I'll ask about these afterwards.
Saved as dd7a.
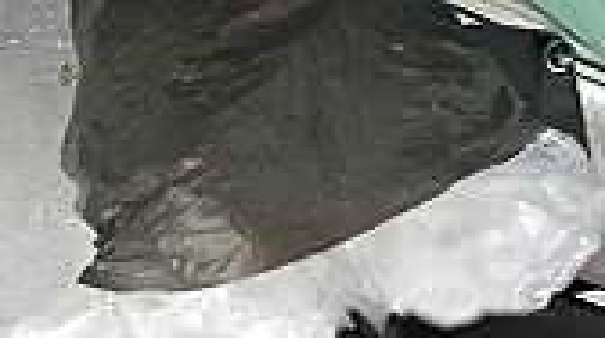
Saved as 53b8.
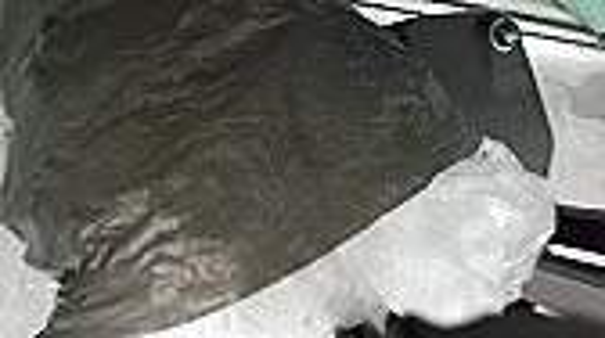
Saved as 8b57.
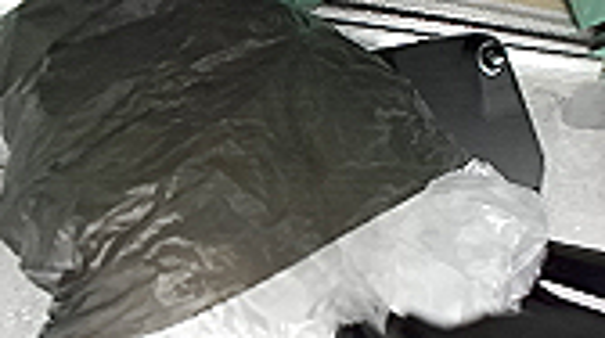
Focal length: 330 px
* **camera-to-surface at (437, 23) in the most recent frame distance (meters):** 0.79
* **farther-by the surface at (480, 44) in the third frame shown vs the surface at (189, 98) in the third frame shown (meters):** 0.38
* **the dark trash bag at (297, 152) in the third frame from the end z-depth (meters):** 0.14
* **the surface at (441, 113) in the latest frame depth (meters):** 0.52
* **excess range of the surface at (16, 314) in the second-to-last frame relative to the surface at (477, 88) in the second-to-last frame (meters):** 0.09
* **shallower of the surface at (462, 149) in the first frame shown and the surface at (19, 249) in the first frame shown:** surface at (462, 149) in the first frame shown
